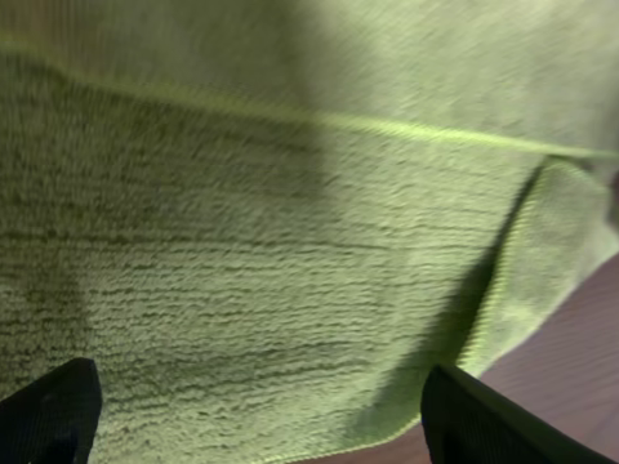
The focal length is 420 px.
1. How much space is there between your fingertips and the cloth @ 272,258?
1.8 inches
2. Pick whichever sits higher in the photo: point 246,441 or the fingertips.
the fingertips
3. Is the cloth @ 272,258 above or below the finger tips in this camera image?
above
